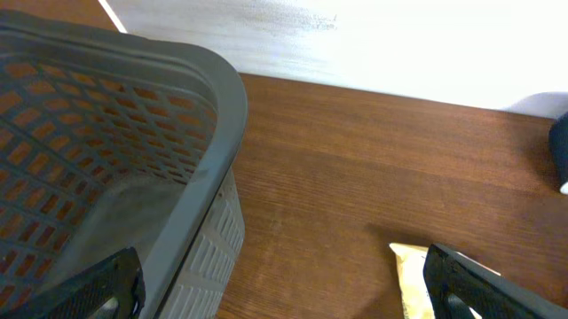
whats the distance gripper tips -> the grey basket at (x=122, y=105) 263 mm
